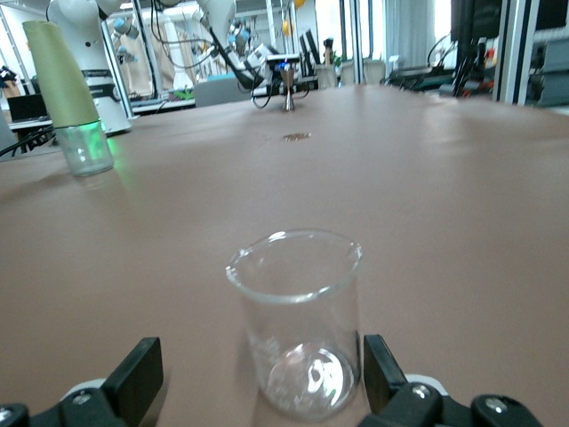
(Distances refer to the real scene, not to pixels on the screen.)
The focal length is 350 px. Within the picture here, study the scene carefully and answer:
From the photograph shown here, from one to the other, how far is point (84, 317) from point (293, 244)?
140 millimetres

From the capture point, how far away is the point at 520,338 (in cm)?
15.7

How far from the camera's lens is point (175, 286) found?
23.5 centimetres

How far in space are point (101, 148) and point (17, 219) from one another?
0.22 meters

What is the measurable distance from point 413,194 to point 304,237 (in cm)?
15.9

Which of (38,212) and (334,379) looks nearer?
(334,379)

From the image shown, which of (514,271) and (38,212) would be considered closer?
(514,271)

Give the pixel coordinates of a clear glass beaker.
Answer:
(298, 311)

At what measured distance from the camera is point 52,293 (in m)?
0.25

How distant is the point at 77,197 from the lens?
470 millimetres

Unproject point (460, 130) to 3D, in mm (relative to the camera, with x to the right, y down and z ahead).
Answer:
(278, -135, 546)

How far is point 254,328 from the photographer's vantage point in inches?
6.93

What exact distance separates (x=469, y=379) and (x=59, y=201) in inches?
20.26

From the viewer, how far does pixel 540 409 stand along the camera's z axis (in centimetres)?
12.6

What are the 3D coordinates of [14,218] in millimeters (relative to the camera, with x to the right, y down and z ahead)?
(-335, 4, 420)

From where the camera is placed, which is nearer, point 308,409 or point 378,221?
point 308,409

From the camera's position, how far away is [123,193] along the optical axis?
1.509 ft

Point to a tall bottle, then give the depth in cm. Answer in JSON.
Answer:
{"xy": [67, 89], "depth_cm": 53.5}

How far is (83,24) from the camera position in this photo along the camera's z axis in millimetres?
920
